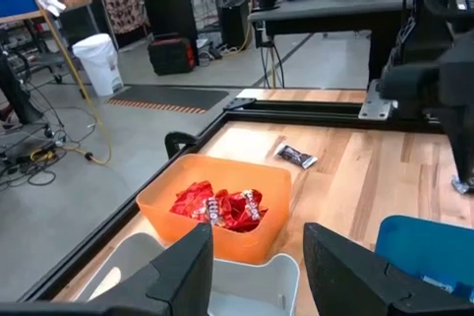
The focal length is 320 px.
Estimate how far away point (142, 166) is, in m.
2.42
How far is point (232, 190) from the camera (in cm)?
47.8
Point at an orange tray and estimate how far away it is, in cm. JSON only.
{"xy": [232, 175], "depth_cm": 47.4}
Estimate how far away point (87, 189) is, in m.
2.29
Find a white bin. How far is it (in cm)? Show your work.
Position in the image: (94, 50)
Endpoints: (86, 72), (116, 57)
Size in the image = √((116 - 86)² + (72 - 57)²) = 34 px
Physical size ≈ 39.3 cm
Distance from the camera = focal length · physical size / size in the image = 320 · 39.3 / 34 = 369.9 cm
